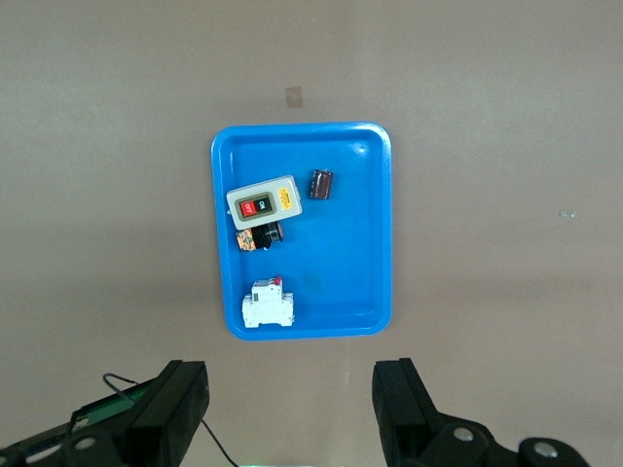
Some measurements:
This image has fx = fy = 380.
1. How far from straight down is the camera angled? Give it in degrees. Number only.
11
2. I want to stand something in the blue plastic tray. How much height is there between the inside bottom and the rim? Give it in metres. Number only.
0.031
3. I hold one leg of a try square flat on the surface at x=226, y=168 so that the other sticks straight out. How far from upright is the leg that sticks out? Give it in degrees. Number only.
62
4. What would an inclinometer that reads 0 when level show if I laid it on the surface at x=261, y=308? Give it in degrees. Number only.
4
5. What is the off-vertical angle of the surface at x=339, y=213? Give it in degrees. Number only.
90
